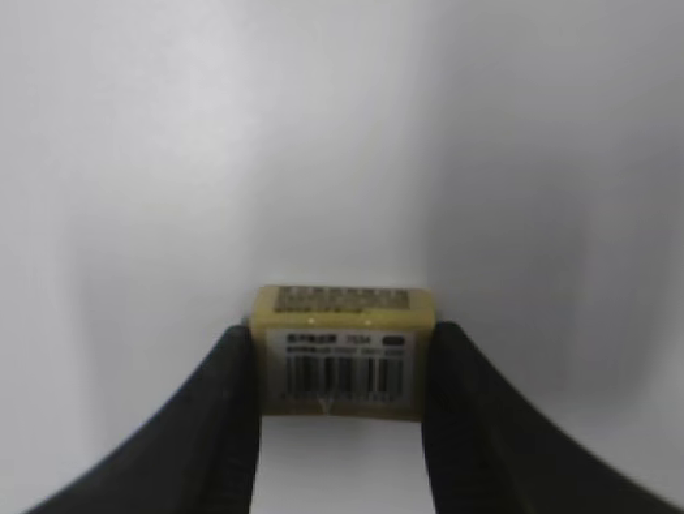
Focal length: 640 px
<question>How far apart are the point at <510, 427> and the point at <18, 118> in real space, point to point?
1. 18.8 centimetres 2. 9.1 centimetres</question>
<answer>2</answer>
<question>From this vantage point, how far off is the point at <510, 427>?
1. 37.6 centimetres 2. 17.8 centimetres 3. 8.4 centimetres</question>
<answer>3</answer>
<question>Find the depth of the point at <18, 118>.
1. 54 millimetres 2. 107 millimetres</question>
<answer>2</answer>
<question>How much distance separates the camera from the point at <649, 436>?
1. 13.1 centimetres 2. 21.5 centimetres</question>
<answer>1</answer>
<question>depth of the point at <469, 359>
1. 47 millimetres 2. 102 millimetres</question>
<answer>2</answer>
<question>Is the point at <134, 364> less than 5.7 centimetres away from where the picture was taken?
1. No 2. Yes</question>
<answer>1</answer>
